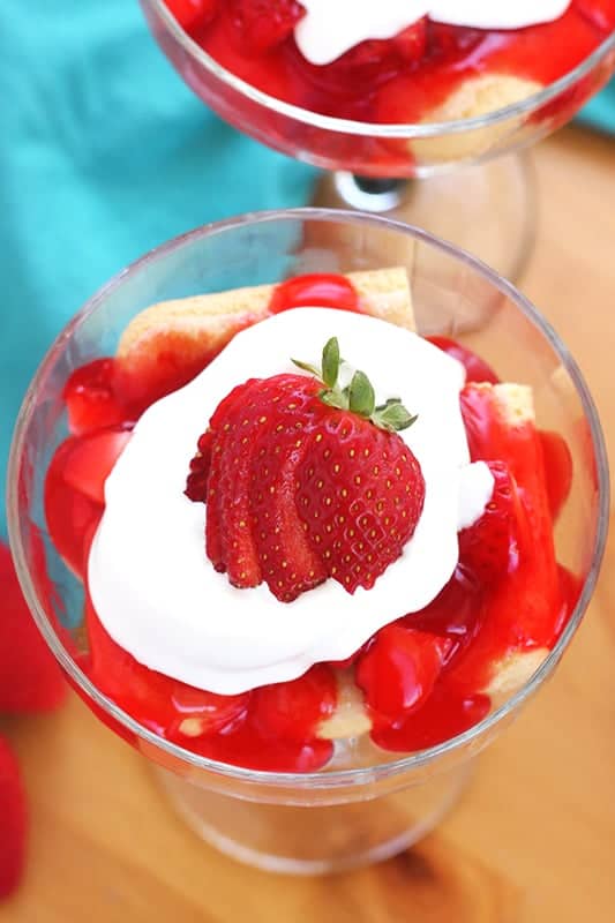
**need distance the glass dessert dish seen at (350,744) to the clear glass rim seen at (321,775)
(Unit: cm) Roughly is fine. Use a full sentence.**
The glass dessert dish seen at (350,744) and the clear glass rim seen at (321,775) are 2cm apart.

**the clear glass rim seen at (321,775) how wide
(Unit: cm) Roughly is fine. Use a full sentence.**
The real width of the clear glass rim seen at (321,775) is roughly 11cm.

**Edge to edge, how wide is the glass bowl seen at (442,306), in cm? Roughly is fine. Use a full sentence.**
The physical width of the glass bowl seen at (442,306) comes out to 11cm.

